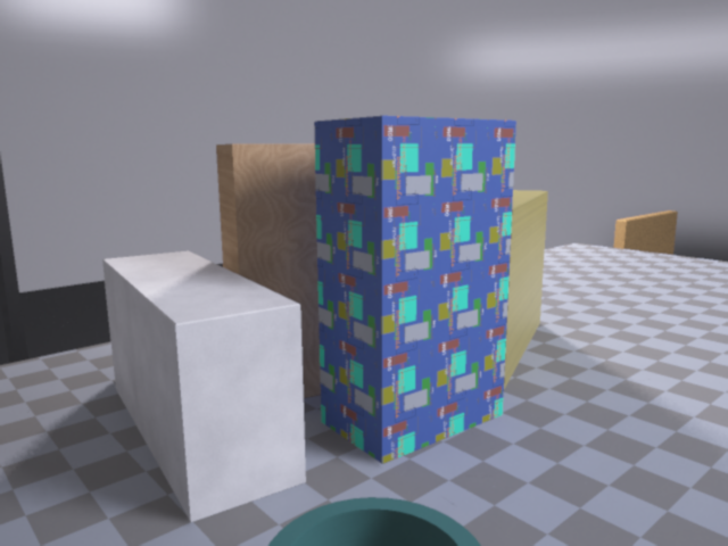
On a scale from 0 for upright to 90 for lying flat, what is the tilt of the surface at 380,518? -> 0 degrees
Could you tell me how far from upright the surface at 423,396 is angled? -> 0 degrees
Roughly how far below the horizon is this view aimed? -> 12 degrees
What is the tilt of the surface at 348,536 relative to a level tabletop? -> 90 degrees
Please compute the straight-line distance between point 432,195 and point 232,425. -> 19.4 centimeters
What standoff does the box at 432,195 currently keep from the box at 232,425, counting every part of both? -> 5.0 centimeters
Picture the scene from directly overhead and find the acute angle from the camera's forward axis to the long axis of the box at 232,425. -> 33 degrees
